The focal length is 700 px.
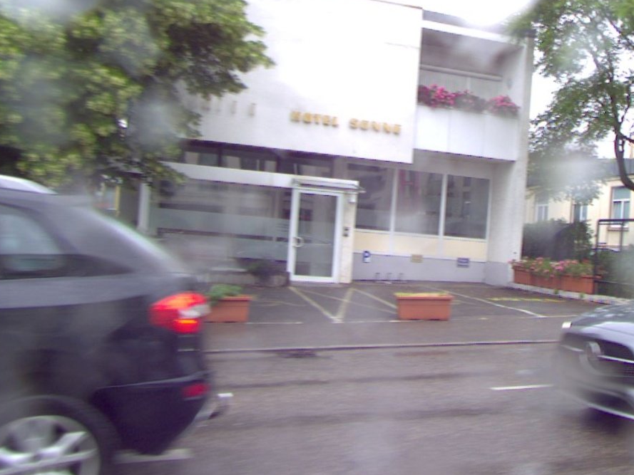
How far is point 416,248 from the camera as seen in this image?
1995 cm

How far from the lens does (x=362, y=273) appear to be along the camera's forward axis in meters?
19.7

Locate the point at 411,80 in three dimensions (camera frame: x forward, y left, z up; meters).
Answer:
(18.22, -2.51, 3.97)

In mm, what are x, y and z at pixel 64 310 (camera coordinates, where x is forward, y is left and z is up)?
(3380, 1157, -322)

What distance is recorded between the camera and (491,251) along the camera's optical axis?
785 inches

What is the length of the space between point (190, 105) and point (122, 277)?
14.0 m

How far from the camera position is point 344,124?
704 inches

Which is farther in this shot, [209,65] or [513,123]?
[513,123]

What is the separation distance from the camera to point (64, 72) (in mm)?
10785

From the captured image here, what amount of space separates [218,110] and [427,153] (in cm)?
622

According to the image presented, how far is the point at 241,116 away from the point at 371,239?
16.5ft

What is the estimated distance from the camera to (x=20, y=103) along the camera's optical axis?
10.9 meters

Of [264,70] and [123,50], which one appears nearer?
[123,50]

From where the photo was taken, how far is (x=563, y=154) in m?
24.6

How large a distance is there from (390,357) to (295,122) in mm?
6834

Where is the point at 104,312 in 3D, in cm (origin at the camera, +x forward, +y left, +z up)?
(344, 100, -34)

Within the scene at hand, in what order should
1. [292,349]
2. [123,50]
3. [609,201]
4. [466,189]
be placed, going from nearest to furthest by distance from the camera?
[292,349], [123,50], [466,189], [609,201]

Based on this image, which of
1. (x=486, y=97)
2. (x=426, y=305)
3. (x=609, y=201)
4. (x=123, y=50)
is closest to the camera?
(x=123, y=50)

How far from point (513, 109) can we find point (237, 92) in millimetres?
7620

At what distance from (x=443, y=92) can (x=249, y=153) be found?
243 inches

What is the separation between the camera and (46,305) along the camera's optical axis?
11.1ft

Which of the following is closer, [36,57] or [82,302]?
[82,302]

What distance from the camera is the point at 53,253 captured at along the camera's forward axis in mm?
4174
